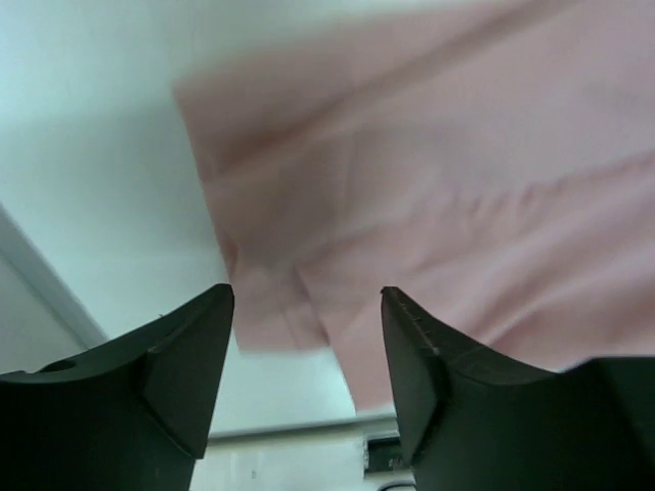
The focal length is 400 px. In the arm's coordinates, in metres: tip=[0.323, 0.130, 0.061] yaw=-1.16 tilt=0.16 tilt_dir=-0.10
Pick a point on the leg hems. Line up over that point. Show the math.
Leg hems: at (262, 318)
Going straight down, the gripper lands at: (300, 214)
Gap right in the image ≈ -0.025 m
Gap up in the image ≈ -0.080 m
Image right, in the arm's axes = (cos(yaw), sin(yaw)) = (cos(-1.16), sin(-1.16)) = (0.399, -0.917)
Image up, in the arm's axes = (-sin(yaw), cos(yaw)) = (0.917, 0.399)
Move = gap right × image right + gap up × image up = -0.025 × (0.399, -0.917) + (-0.080) × (0.917, 0.399) = (-0.083, -0.009) m
New position = tip + move = (0.323, 0.130) + (-0.083, -0.009) = (0.240, 0.121) m
Distance to move = √((-0.083)² + (-0.009)²) = 0.083 m
Lined up before moving (within 0.02 m)? 0.083 ≥ 0.02, so no
